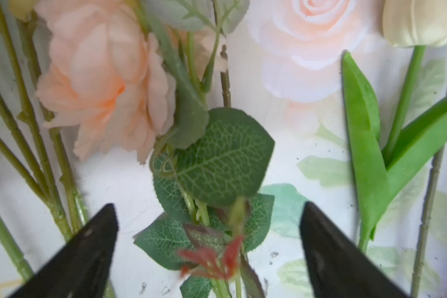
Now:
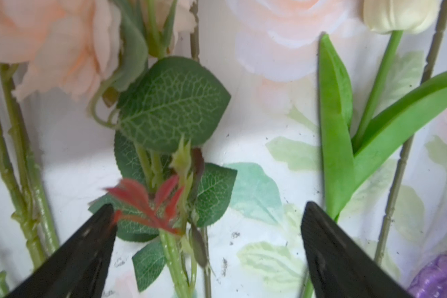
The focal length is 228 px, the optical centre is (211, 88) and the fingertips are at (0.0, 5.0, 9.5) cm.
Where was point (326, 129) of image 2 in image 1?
[356, 145]
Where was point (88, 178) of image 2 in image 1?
[132, 213]
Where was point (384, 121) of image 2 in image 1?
[414, 134]
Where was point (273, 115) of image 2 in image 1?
[302, 136]
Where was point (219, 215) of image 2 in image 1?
[260, 240]
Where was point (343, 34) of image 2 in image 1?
[364, 50]
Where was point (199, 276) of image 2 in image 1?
out of view
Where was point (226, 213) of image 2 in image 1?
[266, 237]
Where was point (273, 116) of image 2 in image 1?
[302, 137]
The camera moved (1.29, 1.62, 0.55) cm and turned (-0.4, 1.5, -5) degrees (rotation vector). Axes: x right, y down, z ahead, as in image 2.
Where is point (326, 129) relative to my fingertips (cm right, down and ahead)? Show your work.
In image 1: (356, 145)
Lens distortion: small
Corrected for the turn = (356, 145) rotated by (0.4, -1.5, 5) degrees = (342, 154)
Parallax in y = 154 - 129 = 25 px
Pixels from centre = 154 - 88 = 66 px
Depth = (focal length · move down - pixels from centre · move ahead) / parallax = (228 · 1.62 - 66 · 0.55) / 25 = (369.36 - 36.3) / 25 = 333.06 / 25 = 13.3 cm
Right of the camera = (x - centre x) · depth / focal length = (326 - 211) · 13.3 / 228 = 6.7 cm
Down from the camera = (y - centre y) · depth / focal length = (129 - 88) · 13.3 / 228 = 2.4 cm
From the fingertips = (right, down, depth) - fingertips = (6.7, 2.4, 13.3) - (0.0, 5.0, 9.5) = (6.7, -2.6, 3.8) cm
Between the fingers? no
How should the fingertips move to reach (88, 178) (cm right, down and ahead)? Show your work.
In image 1: (132, 213)
Lens distortion: small
Corrected for the turn = (132, 213) rotated by (0.4, -1.5, 5) degrees = (115, 205)
Parallax in x = 115 - 88 = 27 px
Pixels from centre = 115 - 211 = -96 px
Depth = (focal length · move right - pixels from centre · move ahead) / parallax = (228 · 1.29 - (-96) · 0.55) / 27 = (294.12 - (-52.8)) / 27 = 346.92 / 27 = 12.8 cm
Right of the camera ≈ -6.9 cm
Down from the camera ≈ 4.8 cm
From the fingertips = (right, down, depth) - fingertips = (-6.9, 4.8, 12.8) - (0.0, 5.0, 9.5) = (-6.9, -0.2, 3.3) cm
Between the fingers? no
